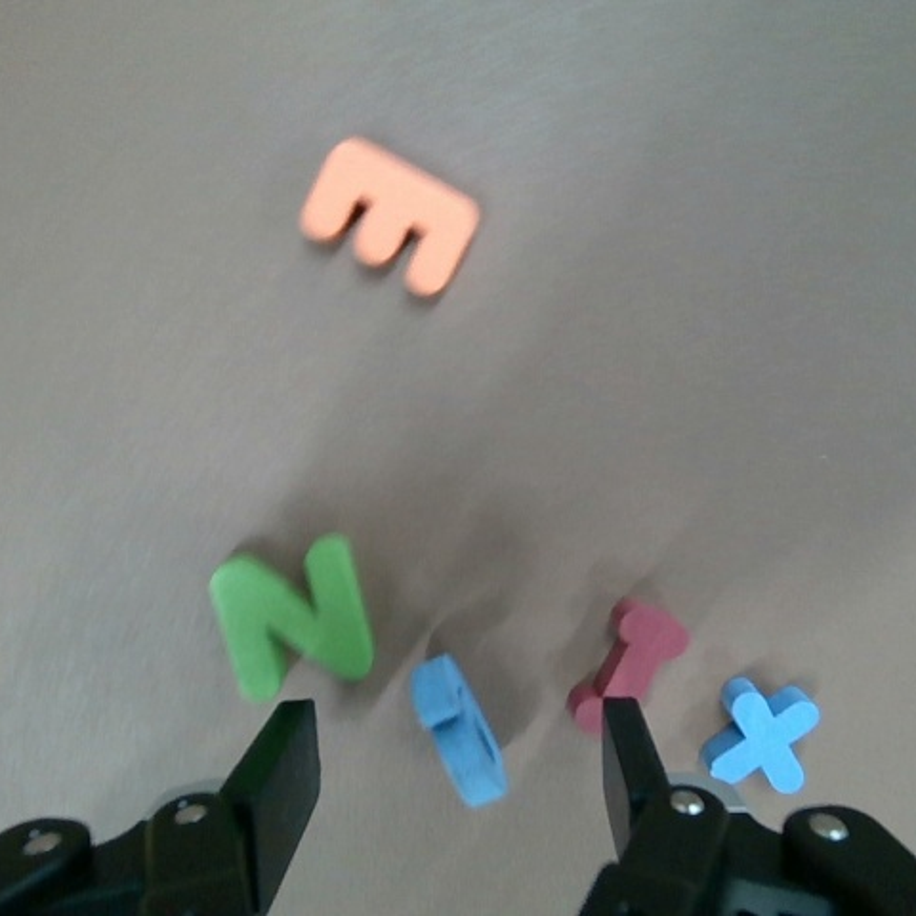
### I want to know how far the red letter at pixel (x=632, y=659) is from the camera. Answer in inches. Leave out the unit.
6.6

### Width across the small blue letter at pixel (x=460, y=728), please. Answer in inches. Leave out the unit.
0.5

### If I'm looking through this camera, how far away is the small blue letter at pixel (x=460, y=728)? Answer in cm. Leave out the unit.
16.4

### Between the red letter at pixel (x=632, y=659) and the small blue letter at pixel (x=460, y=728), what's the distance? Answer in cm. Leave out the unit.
4.1

